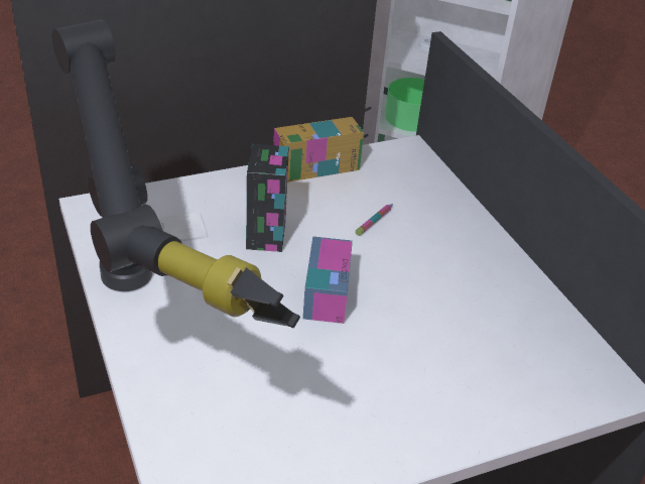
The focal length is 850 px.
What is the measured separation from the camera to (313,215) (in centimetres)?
159.1

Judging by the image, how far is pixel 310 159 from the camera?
165.4 centimetres

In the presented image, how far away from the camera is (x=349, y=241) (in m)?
1.426

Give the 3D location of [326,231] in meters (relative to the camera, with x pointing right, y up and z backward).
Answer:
(0.006, 0.019, -1.556)

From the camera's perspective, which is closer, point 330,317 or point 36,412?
point 330,317

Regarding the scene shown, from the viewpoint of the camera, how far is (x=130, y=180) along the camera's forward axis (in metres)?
1.074

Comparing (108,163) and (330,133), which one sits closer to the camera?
(108,163)

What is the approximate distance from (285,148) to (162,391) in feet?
1.542

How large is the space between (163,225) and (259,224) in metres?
0.190

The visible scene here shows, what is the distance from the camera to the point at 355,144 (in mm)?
1671

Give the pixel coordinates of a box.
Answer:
[266,197]

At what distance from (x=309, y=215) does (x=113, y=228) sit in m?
0.625

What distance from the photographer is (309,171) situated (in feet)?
5.485

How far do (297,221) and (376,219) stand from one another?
0.476ft

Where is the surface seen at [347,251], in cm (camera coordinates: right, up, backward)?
(4.1, -1.6, -140.5)

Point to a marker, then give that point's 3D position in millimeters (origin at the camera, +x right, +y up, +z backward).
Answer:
(373, 220), at (93, 40, -1571)

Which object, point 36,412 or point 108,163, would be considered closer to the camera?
point 108,163

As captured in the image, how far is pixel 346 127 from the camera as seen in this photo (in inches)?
65.66

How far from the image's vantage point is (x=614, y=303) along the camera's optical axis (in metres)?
1.343
